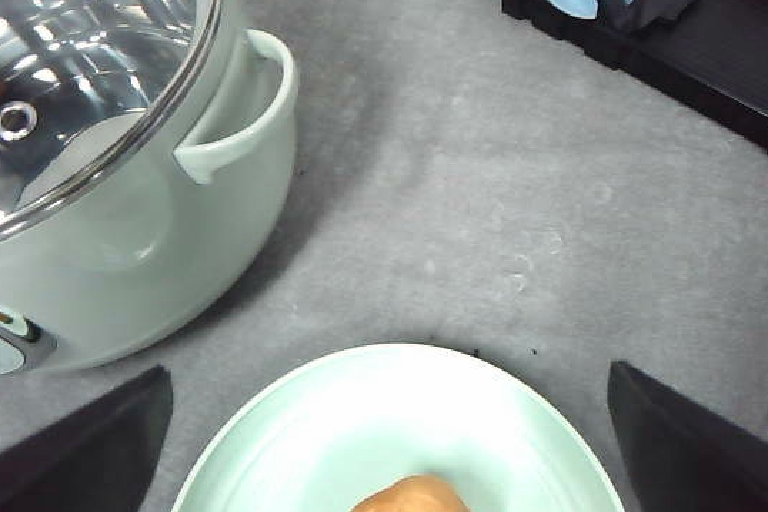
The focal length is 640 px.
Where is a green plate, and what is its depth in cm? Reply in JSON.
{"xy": [364, 418], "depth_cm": 31.3}
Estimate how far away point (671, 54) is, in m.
0.396
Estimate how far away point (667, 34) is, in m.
0.403
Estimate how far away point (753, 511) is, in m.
0.082
